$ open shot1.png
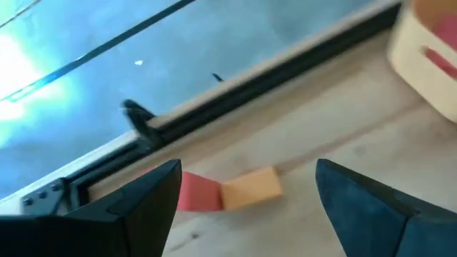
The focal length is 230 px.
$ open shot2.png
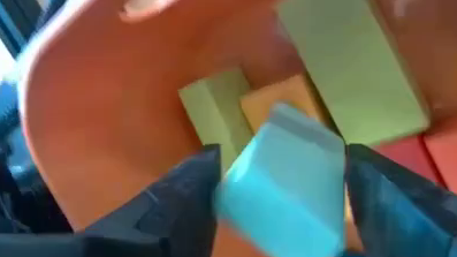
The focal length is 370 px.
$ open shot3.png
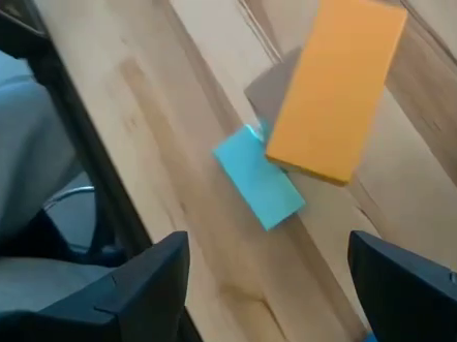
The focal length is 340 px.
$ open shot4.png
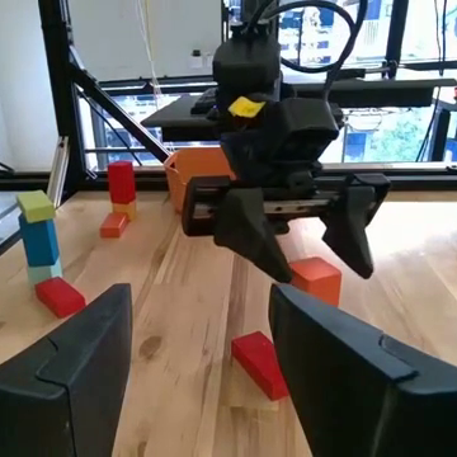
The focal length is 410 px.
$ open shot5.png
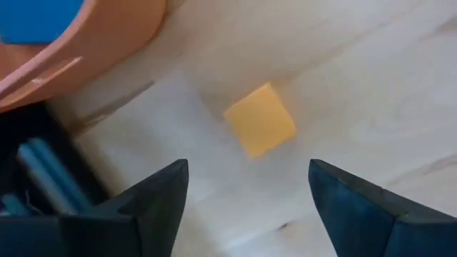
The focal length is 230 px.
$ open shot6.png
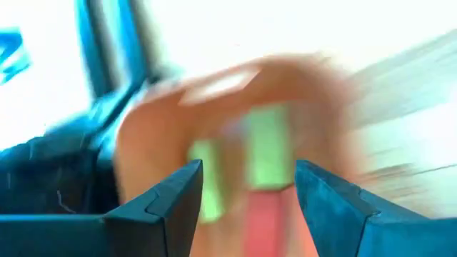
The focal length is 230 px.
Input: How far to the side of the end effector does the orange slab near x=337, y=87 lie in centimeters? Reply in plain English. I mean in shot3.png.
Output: Laterally, the orange slab near x=337, y=87 lies away from the gripper tips by 2.1 cm to the right.
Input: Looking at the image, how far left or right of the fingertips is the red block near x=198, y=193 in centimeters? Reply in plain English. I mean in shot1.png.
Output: Measured left/right from the fingertips, the red block near x=198, y=193 sits 3.7 cm to the left.
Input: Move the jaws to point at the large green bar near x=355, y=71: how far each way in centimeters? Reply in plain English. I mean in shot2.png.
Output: To point right at the large green bar near x=355, y=71, I need to shift 2.4 cm to the right and 2.1 cm up.
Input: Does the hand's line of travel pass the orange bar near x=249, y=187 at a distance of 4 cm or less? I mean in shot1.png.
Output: Nope
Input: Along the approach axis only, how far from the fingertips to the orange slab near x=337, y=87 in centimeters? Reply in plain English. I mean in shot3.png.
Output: Along the tool axis, the orange slab near x=337, y=87 sits beyond the tool tip by 2.0 cm.
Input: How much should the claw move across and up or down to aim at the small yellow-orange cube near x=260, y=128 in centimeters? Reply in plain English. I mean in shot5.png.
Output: In the wrist camera view, aligning the jaws with the small yellow-orange cube near x=260, y=128 takes a move of 0.6 cm to the right and 1.3 cm up.
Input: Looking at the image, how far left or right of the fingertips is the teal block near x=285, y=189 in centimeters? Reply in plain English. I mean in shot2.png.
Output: The left-right offset of the teal block near x=285, y=189 with respect to the end effector is 0.3 cm to the left.
